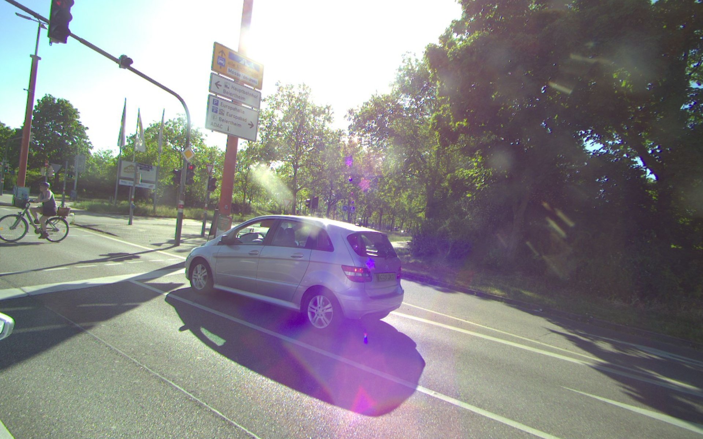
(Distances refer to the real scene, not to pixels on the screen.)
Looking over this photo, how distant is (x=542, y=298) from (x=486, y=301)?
1.93 meters

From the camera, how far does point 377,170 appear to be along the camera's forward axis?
31.0 m

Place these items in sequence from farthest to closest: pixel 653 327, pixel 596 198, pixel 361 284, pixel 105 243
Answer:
1. pixel 596 198
2. pixel 105 243
3. pixel 653 327
4. pixel 361 284

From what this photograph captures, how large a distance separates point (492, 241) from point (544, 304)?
5.72 m

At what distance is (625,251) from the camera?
12.1 meters

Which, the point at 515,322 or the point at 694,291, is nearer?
the point at 515,322

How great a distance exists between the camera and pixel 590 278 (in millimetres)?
11668

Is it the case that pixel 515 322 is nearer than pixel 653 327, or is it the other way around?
pixel 515 322

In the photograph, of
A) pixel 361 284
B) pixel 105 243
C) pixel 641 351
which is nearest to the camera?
pixel 361 284

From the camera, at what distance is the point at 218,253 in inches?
249

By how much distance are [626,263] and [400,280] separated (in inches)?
368

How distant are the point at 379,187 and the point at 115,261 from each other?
23723 mm

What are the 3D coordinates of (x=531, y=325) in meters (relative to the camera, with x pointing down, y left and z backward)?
(2.01, -3.87, -7.82)

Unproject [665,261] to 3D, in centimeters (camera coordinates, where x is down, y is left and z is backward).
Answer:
(98, -977, -1131)

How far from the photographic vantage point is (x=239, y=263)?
19.7ft

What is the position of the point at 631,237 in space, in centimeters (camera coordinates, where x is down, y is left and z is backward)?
(29, -1002, -1302)

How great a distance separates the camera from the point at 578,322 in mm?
9159

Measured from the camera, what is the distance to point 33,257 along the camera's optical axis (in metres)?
7.97

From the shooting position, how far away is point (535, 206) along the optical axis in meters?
16.4

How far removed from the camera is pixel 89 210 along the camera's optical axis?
29.7 m

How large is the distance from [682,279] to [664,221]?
4.04m

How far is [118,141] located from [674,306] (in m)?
39.3
